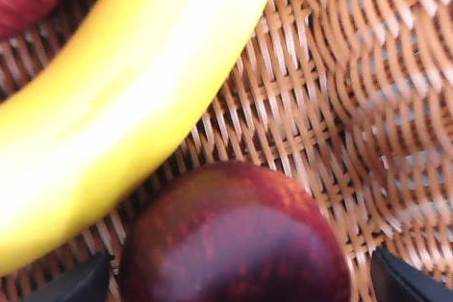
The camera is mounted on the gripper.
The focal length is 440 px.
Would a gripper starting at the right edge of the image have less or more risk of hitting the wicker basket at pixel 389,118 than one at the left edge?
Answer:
more
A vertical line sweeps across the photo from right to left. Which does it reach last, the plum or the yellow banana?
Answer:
the yellow banana
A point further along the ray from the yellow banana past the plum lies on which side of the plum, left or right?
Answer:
right
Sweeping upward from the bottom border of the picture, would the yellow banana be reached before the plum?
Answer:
no
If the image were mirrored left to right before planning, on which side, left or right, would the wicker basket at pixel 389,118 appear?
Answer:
left
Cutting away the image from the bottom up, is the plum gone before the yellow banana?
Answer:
yes
